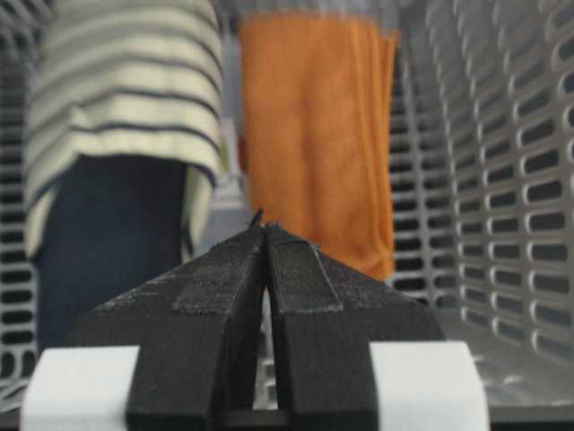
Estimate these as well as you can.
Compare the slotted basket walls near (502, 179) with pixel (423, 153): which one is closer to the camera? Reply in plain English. That's the slotted basket walls near (502, 179).
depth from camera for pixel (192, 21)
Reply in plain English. Looks like 305 mm.
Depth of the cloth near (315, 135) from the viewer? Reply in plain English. About 306 mm from the camera.
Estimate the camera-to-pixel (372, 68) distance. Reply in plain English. Looks like 312 mm.
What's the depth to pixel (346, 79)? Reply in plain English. That's 309 mm.
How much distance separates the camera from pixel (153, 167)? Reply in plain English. About 303 mm from the camera.
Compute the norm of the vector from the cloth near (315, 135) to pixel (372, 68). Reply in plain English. ~49 mm
